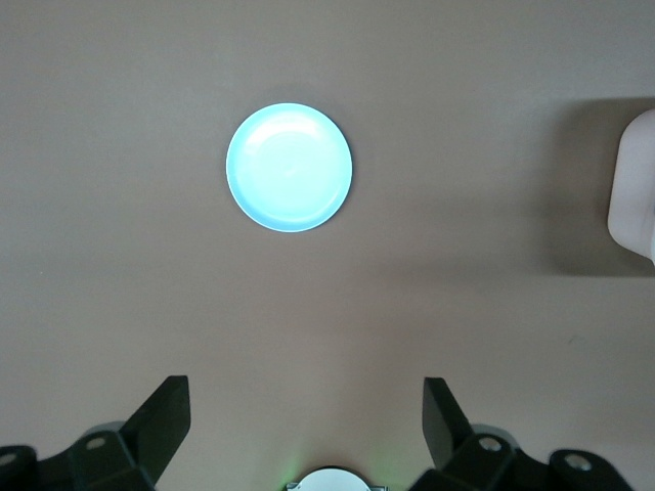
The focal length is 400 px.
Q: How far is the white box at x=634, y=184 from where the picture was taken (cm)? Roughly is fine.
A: About 51 centimetres
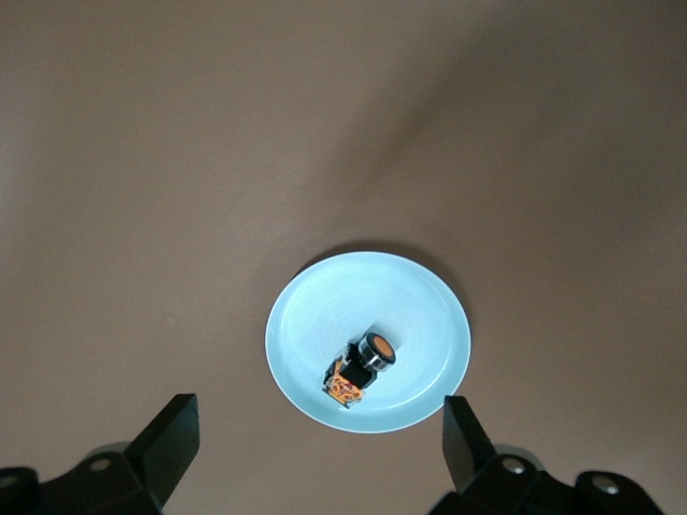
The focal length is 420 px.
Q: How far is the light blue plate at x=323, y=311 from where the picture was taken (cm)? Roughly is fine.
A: About 38 centimetres
